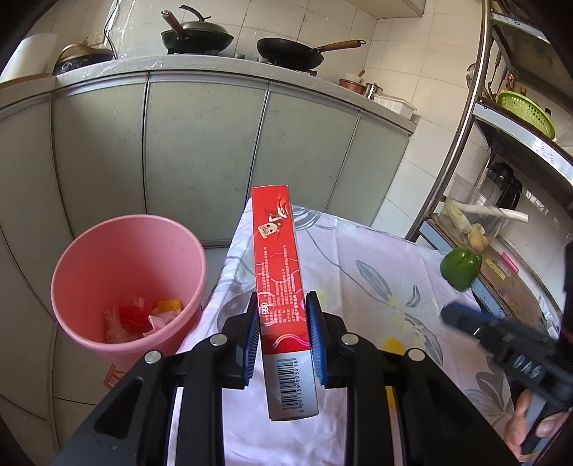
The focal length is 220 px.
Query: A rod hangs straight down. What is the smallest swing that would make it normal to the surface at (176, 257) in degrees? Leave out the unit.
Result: 83
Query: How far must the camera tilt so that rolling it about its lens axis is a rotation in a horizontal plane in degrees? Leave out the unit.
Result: 56
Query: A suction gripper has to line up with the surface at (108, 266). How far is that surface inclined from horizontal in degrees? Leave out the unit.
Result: 78
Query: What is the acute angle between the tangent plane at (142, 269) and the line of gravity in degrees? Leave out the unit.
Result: 11
